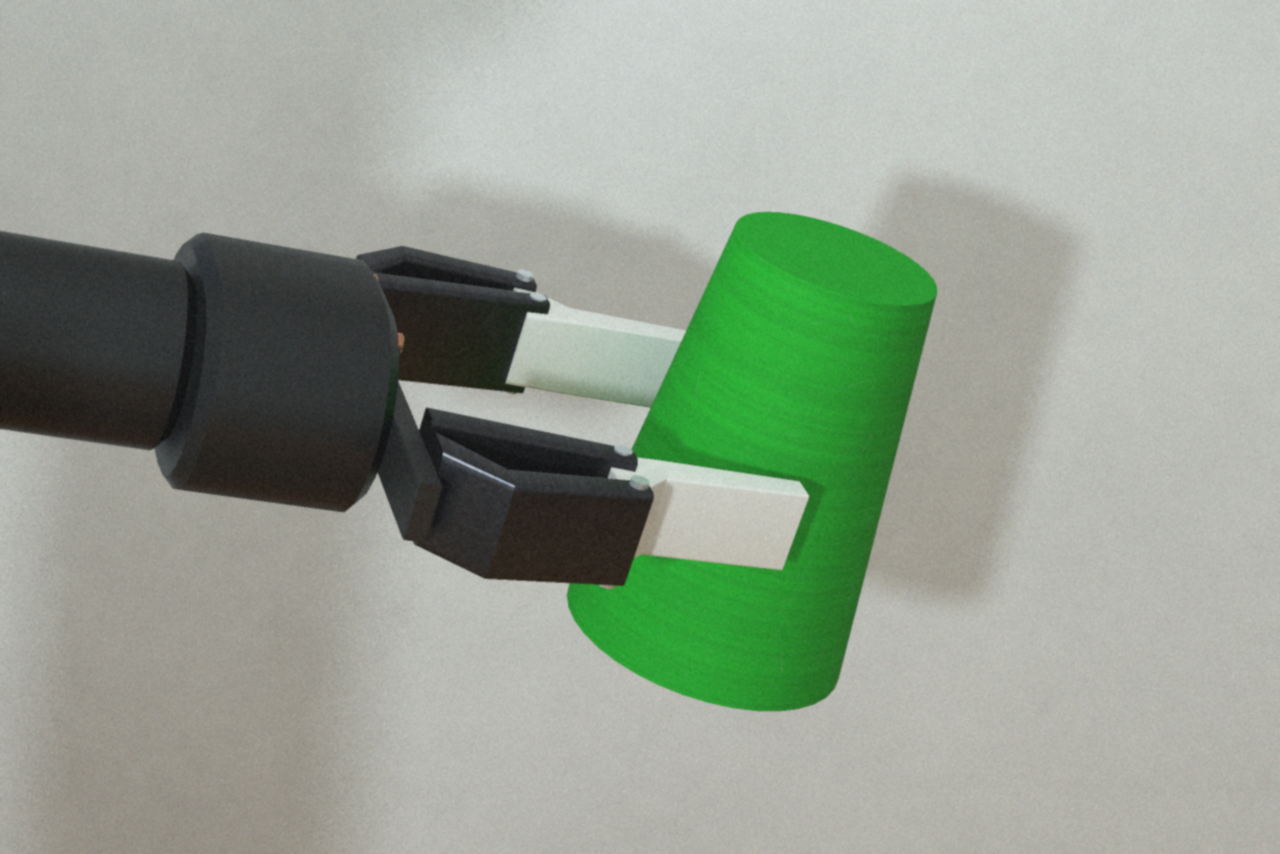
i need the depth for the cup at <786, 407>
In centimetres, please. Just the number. 64.2
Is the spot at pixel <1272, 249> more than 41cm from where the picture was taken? yes
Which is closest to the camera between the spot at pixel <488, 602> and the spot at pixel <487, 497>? spot at pixel <487, 497>
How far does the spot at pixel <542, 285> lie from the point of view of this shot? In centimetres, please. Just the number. 89.0
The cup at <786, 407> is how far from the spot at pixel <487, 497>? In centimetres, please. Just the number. 9.2
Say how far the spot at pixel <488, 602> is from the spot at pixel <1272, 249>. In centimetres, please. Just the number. 30.1
